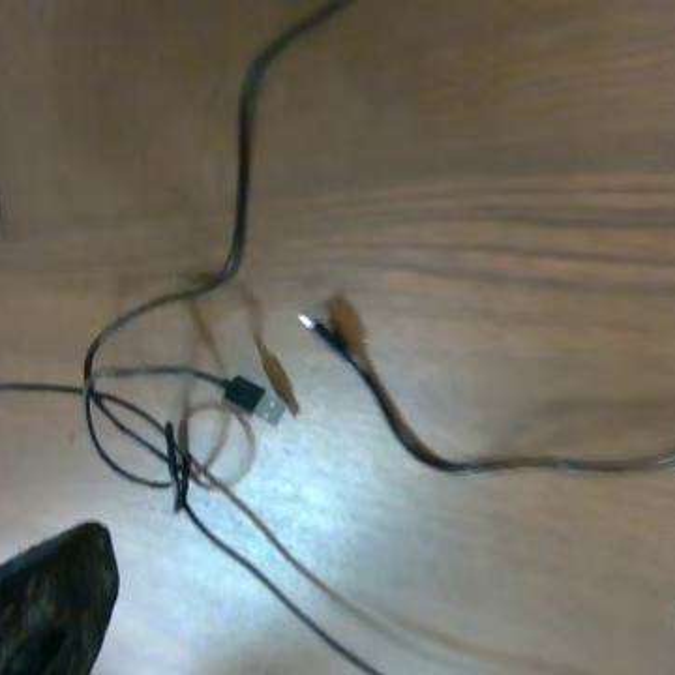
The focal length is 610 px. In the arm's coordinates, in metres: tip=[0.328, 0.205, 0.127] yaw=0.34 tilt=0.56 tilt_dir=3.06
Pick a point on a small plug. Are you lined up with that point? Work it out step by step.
Small plug: at (250, 396)
Going straight down, the gripper lands at: (611, 367)
Gap right in the image ~ -0.173 m
Gap up in the image ~ -0.039 m
Image right, in the arm's axes = (cos(yaw), sin(yaw)) = (cos(0.34), sin(0.34)) = (0.943, 0.333)
Image up, in the arm's axes = (-sin(yaw), cos(yaw)) = (-0.333, 0.943)
Move = gap right * image right + gap up * image up = -0.173 * (0.943, 0.333) + (-0.039) * (-0.333, 0.943) = (-0.150, -0.094) m
New position = tip + move = (0.328, 0.205) + (-0.150, -0.094) = (0.178, 0.111) m
Length of the move = sqrt((-0.150)**2 + (-0.094)**2) = 0.177 m
Lined up (within 0.02 m)? 0.177 >= 0.02, so no
